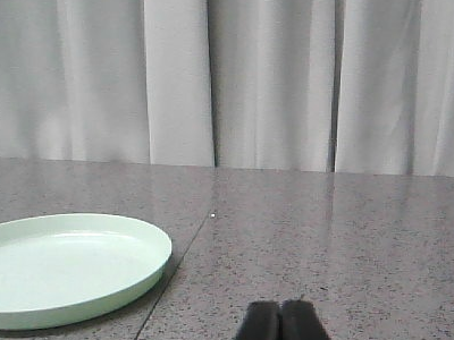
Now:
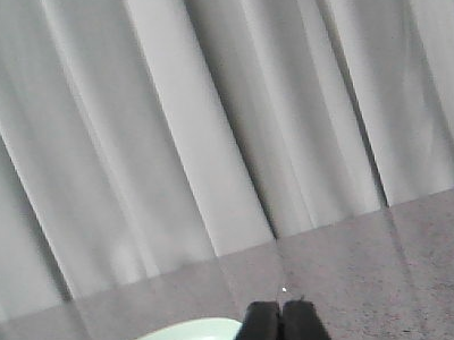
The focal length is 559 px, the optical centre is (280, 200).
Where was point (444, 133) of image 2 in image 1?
[409, 121]
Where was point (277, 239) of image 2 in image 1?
[217, 167]
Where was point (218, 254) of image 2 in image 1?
[153, 161]
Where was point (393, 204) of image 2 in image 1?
[338, 171]
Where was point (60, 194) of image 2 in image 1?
[5, 44]
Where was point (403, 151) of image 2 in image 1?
[366, 124]
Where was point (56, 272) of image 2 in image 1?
out of view
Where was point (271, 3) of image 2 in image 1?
out of view
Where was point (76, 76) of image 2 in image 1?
out of view
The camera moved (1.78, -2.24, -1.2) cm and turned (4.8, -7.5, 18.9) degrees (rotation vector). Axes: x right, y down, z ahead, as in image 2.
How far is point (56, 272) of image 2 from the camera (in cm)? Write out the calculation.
Same point in image 1: out of view, so can't triangulate
Depth: about 87.3 cm
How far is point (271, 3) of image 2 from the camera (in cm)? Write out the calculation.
Same point in image 1: out of view, so can't triangulate
Depth: about 74.2 cm
